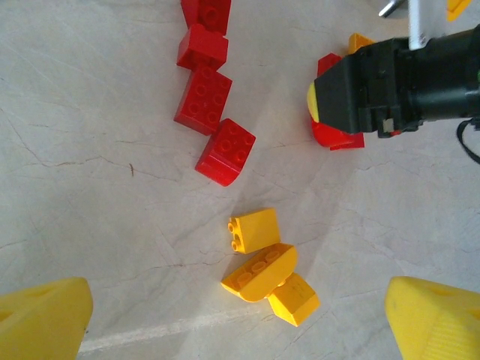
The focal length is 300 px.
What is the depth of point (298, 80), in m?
0.31
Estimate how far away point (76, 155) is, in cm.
20.4
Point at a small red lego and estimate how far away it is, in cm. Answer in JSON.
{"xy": [204, 46], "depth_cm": 22.3}
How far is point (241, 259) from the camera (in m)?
0.26
